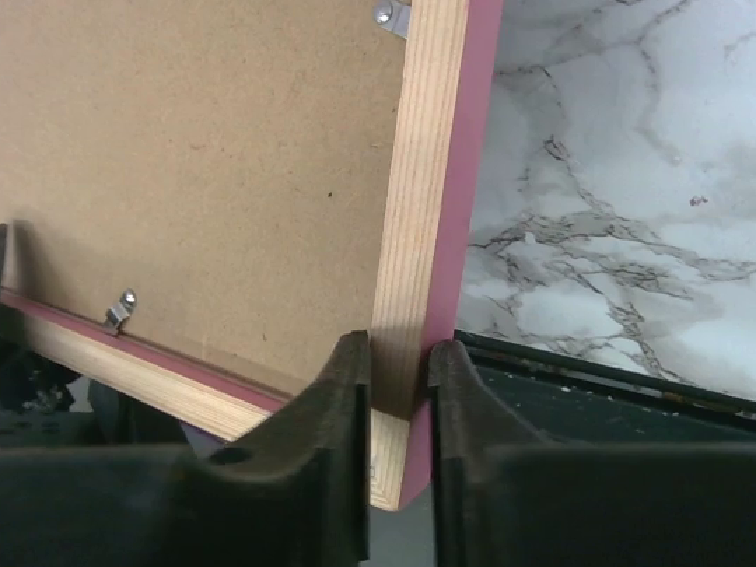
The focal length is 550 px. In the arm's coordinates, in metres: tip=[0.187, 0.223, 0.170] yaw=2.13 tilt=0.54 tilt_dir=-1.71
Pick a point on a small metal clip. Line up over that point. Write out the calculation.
Small metal clip: pixel (116, 315)
Where the gripper would land: (408, 349)
Gap right in the image ≈ -0.124 m
Gap up in the image ≈ -0.023 m (measured parallel to the ground, though from here the point appears above the landing spot)
Image right, in the arm's axes = (cos(yaw), sin(yaw)) = (cos(2.13), sin(2.13)) = (-0.531, 0.848)
Image up, in the arm's axes = (-sin(yaw), cos(yaw)) = (-0.848, -0.531)
Move = gap right × image right + gap up × image up = -0.124 × (-0.531, 0.848) + (-0.023) × (-0.848, -0.531) = (0.085, -0.093) m
Target = tip + move = (0.187, 0.223) + (0.085, -0.093) = (0.272, 0.130) m
Distance to move = √(0.085² + (-0.093)²) = 0.126 m
Lined up before moving (within 0.02 m)? 0.126 ≥ 0.02, so no
